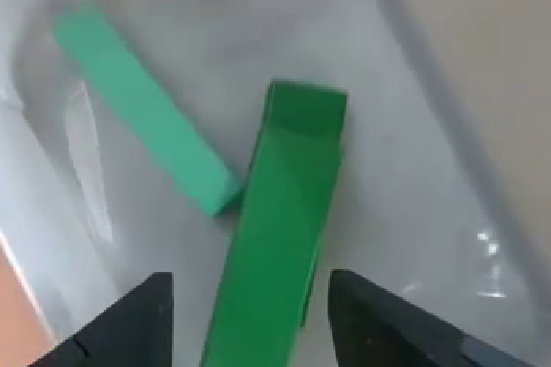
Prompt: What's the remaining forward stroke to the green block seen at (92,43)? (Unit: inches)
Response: 2.5 in

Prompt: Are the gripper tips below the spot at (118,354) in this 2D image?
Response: no

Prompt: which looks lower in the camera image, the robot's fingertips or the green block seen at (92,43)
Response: the robot's fingertips

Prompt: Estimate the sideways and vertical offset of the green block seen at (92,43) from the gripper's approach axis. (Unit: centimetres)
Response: left by 4.6 cm, up by 4.7 cm

